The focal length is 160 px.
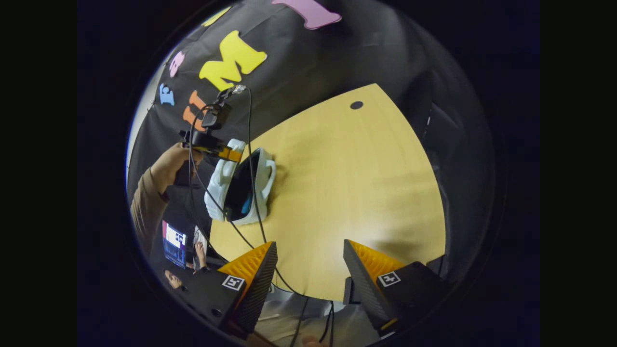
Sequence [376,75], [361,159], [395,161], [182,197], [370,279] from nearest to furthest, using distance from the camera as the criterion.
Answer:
[370,279] → [395,161] → [361,159] → [376,75] → [182,197]

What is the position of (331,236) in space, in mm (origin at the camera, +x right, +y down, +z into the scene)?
(55, 166, 336)

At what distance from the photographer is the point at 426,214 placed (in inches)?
9.33

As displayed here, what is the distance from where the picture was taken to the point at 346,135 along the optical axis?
0.48 meters

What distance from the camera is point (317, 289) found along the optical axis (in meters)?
0.27

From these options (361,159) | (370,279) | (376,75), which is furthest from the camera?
(376,75)

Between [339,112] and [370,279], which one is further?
[339,112]

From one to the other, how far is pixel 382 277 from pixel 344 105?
663 millimetres

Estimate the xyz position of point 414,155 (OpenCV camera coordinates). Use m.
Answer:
(0.273, -0.062, 0.316)

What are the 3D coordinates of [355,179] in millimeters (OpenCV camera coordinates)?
(124, 9, 382)

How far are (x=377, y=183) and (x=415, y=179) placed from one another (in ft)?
0.33

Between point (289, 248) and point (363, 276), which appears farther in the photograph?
point (289, 248)

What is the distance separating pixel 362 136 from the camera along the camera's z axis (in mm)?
439

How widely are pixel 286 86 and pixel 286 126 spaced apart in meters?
0.25

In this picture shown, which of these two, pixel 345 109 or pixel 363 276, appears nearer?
pixel 363 276

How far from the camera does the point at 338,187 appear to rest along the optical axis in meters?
0.40

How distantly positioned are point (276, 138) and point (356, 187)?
0.54m

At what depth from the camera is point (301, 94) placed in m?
0.63

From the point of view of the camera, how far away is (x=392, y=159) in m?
0.35

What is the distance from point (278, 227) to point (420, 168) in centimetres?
44.5

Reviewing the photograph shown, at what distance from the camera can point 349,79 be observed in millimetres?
524

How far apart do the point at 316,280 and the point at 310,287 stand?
32mm

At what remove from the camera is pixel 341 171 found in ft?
1.38
